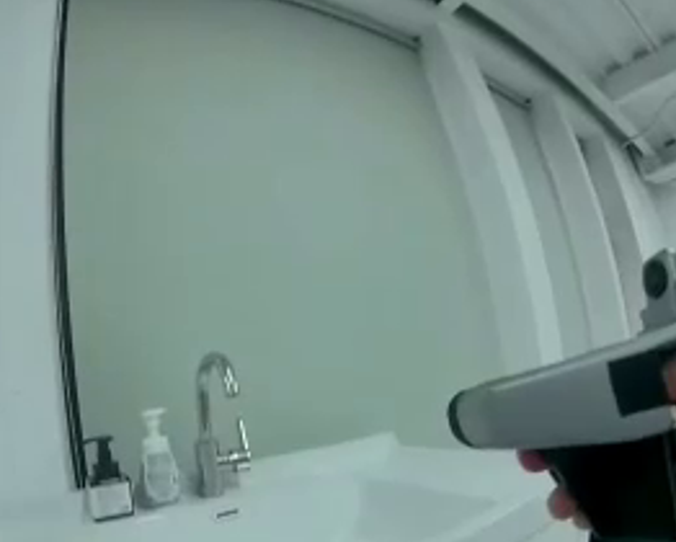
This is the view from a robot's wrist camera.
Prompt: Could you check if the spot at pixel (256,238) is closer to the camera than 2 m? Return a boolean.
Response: true

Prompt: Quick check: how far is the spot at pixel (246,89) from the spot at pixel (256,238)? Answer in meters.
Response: 0.5 m

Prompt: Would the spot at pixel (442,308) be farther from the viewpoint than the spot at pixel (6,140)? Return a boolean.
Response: true

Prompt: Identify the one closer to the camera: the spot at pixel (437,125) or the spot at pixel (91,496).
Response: the spot at pixel (91,496)

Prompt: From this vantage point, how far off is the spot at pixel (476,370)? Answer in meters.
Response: 1.4 m

